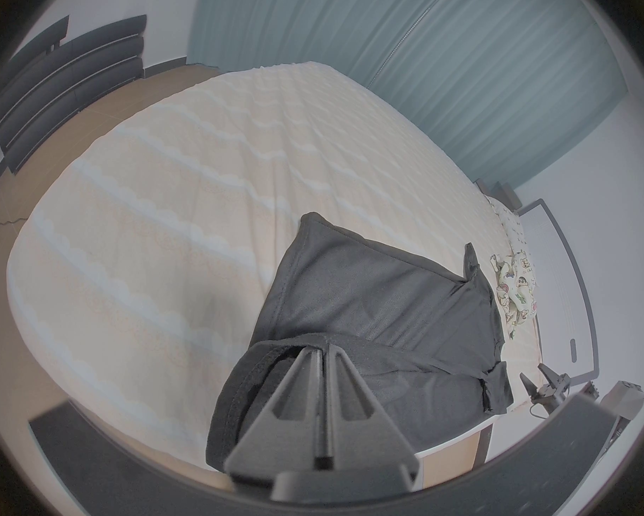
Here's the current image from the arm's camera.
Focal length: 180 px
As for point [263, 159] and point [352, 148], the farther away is point [352, 148].
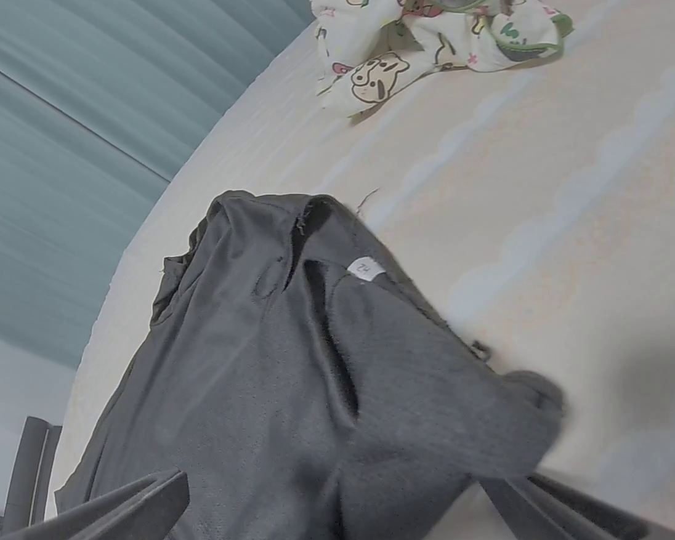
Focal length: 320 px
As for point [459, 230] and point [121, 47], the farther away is point [121, 47].
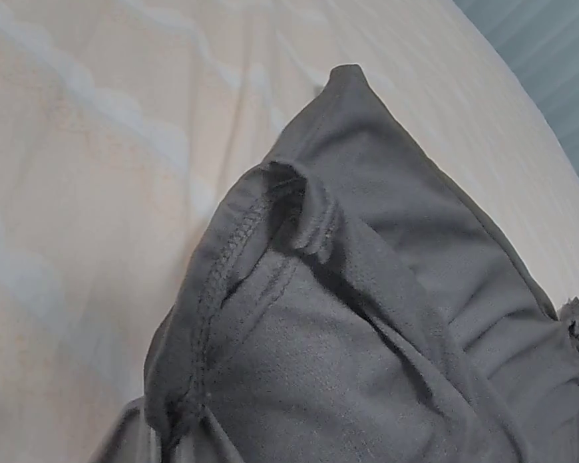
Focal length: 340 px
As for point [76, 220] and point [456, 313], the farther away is point [456, 313].
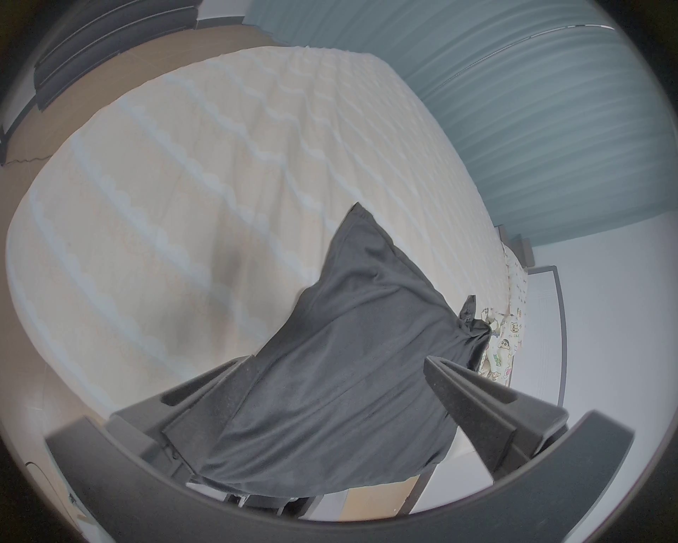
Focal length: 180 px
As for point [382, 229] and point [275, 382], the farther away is point [382, 229].
